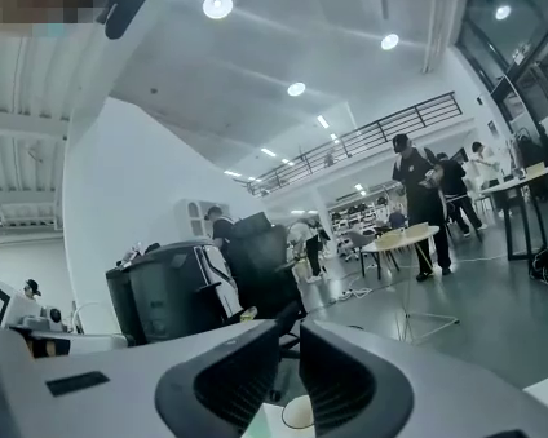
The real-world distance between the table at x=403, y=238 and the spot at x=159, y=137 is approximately 375 cm.
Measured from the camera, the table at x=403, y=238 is 101 cm away.
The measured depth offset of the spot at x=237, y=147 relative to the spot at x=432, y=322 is 617 cm.
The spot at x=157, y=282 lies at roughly 115 cm from the camera.
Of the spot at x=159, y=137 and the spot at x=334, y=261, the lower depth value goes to the spot at x=159, y=137.
